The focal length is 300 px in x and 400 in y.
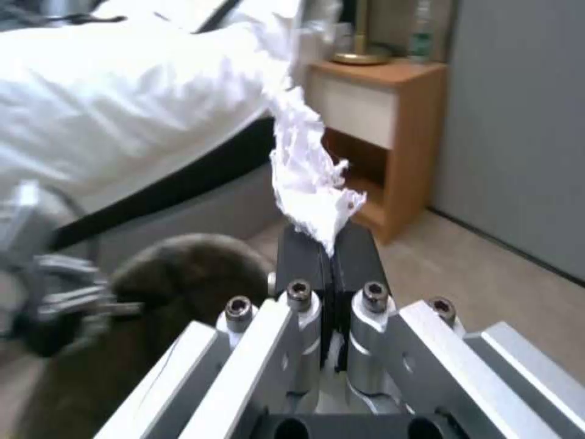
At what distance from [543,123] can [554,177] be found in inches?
5.17

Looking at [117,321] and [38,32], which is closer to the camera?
[117,321]

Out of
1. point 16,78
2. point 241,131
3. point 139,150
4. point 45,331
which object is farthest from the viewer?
point 241,131

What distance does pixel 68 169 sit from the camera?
0.667 m

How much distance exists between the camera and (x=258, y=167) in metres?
1.061

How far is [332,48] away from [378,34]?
0.226 meters

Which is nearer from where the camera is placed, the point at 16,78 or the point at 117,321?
the point at 117,321

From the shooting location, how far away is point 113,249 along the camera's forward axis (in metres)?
0.800

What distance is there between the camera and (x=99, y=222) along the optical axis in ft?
2.541

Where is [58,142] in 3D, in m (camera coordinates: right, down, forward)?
(-0.505, -0.125, 0.640)

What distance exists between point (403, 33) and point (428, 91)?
28.1 cm

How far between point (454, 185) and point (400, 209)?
0.851ft

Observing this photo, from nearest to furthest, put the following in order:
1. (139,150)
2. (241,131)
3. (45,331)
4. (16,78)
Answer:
(45,331) < (16,78) < (139,150) < (241,131)

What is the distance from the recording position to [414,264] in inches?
39.83

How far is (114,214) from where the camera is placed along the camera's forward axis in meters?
0.787

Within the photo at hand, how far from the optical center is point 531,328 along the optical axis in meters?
0.807

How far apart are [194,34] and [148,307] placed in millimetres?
691

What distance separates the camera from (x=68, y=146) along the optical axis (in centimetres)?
65.4

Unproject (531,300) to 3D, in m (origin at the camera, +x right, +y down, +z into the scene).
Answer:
(0.716, 0.181, 0.882)

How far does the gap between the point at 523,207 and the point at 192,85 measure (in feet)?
3.559

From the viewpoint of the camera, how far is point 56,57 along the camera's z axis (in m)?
0.625

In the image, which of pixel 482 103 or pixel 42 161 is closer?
pixel 42 161

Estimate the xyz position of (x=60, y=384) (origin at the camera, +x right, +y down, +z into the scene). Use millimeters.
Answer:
(-208, 111, 265)
